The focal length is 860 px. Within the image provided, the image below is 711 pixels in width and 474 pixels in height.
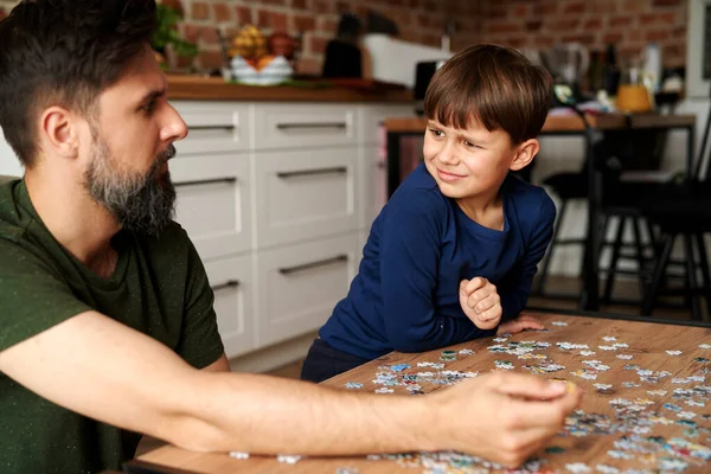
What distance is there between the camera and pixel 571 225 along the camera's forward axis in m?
5.68

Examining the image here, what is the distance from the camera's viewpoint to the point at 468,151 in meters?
1.58

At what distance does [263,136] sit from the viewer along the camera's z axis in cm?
354

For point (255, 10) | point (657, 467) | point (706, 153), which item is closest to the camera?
point (657, 467)

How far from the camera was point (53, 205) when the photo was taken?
1.17 meters

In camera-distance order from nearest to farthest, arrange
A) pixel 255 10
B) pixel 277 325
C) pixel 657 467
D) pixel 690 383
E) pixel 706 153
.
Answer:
pixel 657 467 → pixel 690 383 → pixel 277 325 → pixel 255 10 → pixel 706 153

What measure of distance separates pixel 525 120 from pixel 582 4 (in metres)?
4.66

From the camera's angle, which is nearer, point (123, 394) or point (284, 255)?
point (123, 394)

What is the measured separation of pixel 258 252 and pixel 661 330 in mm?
2344

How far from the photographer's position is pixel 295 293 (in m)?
3.79

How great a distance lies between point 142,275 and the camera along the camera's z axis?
1313 mm

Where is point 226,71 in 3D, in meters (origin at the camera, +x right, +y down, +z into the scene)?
(-0.56, -0.72, 3.75)

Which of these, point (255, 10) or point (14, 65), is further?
point (255, 10)

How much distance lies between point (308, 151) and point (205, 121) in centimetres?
66

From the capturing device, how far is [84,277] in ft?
3.86

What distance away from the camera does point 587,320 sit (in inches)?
58.4

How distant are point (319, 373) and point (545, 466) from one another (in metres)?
0.92

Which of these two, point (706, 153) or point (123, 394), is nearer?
point (123, 394)

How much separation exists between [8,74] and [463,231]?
81cm

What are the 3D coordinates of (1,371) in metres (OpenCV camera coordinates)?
(-0.44, 0.17, 1.06)

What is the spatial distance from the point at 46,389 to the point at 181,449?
0.16 m

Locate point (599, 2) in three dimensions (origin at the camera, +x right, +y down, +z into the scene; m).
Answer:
(1.64, -1.58, 5.83)

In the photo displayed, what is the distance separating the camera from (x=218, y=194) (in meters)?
3.35
